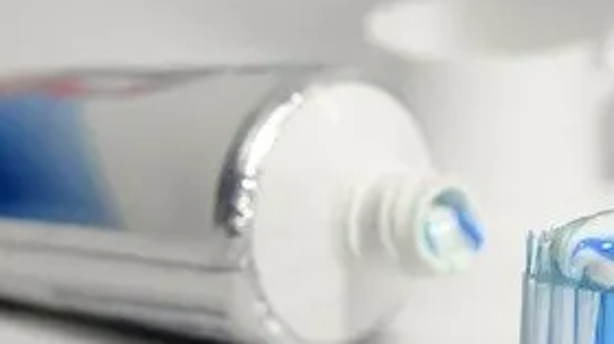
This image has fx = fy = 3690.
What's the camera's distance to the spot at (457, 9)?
about 16.6 inches

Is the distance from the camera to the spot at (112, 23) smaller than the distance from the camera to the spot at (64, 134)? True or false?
false

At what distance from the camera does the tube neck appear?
about 13.4 inches

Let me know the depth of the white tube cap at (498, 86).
about 15.4 inches

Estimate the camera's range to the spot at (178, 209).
about 13.5 inches

